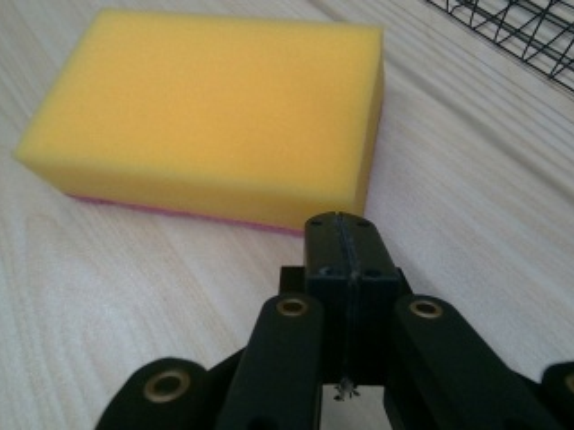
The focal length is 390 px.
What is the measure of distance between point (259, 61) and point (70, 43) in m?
0.122

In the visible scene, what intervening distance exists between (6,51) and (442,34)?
21.0 centimetres

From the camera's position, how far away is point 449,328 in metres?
0.064

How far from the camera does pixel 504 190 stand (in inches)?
5.07

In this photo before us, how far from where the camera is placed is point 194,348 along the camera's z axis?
0.121 meters

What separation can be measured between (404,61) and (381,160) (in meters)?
0.050

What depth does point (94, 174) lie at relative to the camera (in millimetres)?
125

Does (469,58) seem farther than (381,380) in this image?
Yes

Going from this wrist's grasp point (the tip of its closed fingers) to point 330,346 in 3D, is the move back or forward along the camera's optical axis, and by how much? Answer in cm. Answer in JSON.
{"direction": "back", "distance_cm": 3.5}

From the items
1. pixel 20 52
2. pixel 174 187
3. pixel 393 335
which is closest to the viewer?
pixel 393 335

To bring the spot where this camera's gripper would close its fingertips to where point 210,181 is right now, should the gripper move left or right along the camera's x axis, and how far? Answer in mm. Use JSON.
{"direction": "left", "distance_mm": 34}

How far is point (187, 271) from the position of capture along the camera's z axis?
132 mm

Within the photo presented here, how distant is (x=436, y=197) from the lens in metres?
0.131

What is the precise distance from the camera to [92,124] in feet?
0.415

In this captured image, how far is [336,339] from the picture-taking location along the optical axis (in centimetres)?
7.7

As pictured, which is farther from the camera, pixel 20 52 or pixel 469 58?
pixel 20 52

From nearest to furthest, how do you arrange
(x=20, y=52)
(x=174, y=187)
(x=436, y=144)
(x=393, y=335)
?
(x=393, y=335), (x=174, y=187), (x=436, y=144), (x=20, y=52)

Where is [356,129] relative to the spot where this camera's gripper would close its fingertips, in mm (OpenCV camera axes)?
(8, -31, 1)

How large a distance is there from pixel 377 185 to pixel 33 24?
199 mm

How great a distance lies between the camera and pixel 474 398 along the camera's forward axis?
0.049m

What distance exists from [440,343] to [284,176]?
0.204 ft

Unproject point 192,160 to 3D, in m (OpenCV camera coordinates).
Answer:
(-0.027, -0.016, 0.115)

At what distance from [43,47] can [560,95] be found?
0.762ft

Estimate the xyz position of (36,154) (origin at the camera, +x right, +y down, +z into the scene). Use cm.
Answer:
(-8.0, -1.9, 12.6)

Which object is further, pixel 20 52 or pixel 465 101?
pixel 20 52

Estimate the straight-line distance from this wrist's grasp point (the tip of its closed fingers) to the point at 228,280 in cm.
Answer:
3.8

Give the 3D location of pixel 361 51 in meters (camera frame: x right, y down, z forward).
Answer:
(0.024, -0.053, 0.125)
